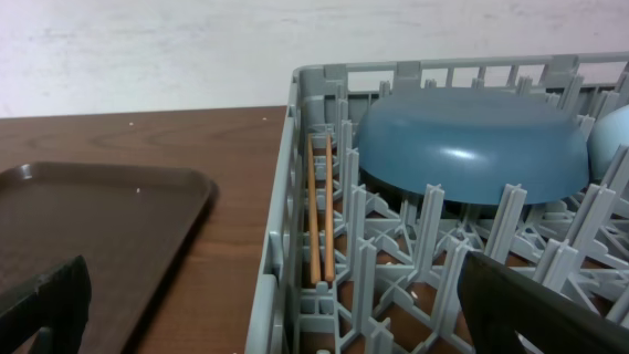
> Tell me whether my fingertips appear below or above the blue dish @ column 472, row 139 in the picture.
below
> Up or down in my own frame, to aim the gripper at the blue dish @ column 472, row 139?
down
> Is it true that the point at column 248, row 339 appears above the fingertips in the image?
no
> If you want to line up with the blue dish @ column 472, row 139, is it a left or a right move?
right
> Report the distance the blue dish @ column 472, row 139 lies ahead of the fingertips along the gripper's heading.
about 176 millimeters
